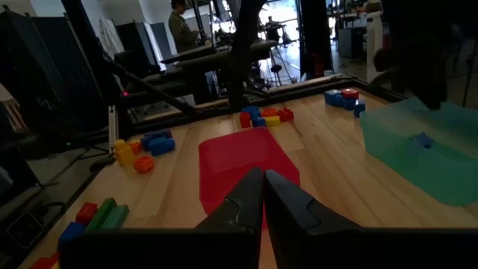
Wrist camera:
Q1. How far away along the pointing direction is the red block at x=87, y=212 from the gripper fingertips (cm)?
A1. 21.8 centimeters forward.

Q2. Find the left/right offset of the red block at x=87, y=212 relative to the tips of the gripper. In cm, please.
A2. 25.6 centimeters to the left or so.

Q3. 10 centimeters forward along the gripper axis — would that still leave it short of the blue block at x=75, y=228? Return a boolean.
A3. True

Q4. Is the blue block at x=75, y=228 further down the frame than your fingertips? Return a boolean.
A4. True.

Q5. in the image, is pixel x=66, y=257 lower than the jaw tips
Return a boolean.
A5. True.

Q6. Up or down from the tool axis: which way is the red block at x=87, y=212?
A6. Shift down.

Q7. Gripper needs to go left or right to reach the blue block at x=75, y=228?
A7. That's left.

